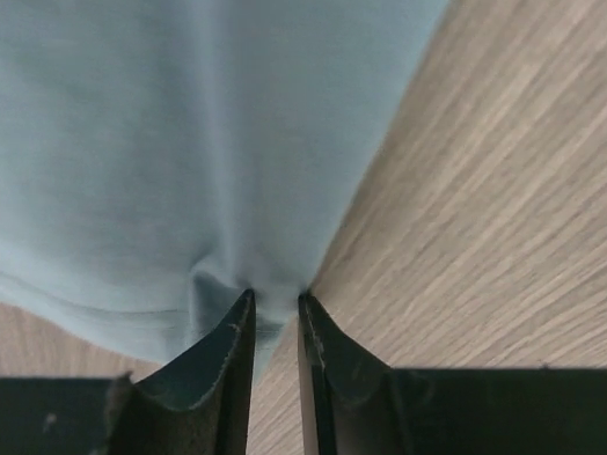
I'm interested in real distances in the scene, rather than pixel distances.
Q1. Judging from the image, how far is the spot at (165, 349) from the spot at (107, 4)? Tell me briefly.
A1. Around 11.9 cm, point to point.

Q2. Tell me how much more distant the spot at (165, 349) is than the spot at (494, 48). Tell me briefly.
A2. Around 8.0 cm deeper.

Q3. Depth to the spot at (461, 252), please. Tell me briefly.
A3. Roughly 12.3 cm.

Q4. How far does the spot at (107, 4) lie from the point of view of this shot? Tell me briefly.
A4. 8.8 cm from the camera.

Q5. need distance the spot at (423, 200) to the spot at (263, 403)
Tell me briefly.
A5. 13.9 cm

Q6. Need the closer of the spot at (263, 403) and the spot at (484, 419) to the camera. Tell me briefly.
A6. Going with the spot at (484, 419).

